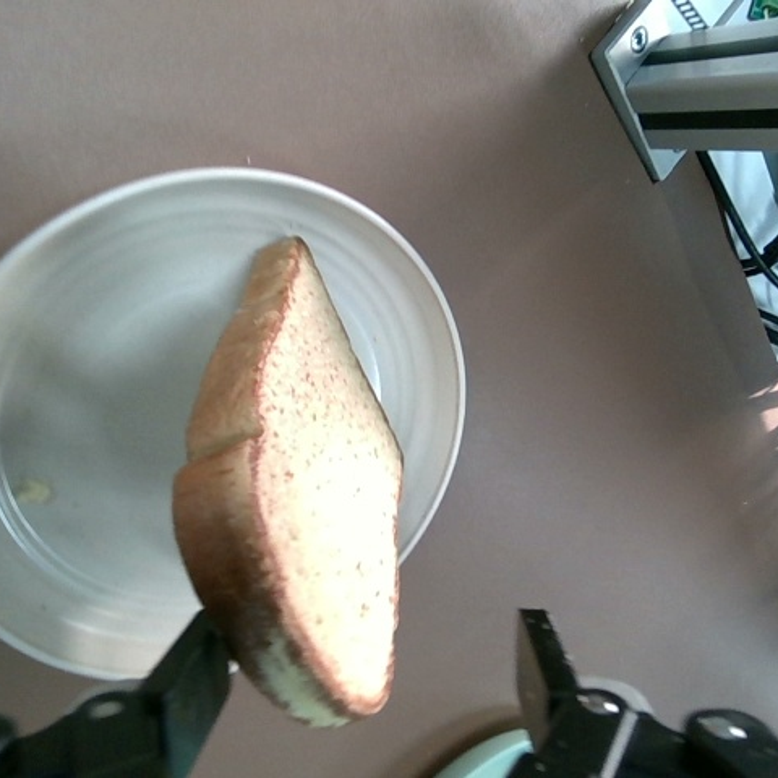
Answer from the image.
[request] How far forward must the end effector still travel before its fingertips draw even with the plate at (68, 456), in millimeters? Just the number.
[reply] 63
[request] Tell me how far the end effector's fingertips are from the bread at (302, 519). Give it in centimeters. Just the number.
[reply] 3.7
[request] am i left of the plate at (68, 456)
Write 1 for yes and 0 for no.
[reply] 0
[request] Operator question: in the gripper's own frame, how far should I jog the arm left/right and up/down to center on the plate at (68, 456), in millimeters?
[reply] left: 113 and up: 35
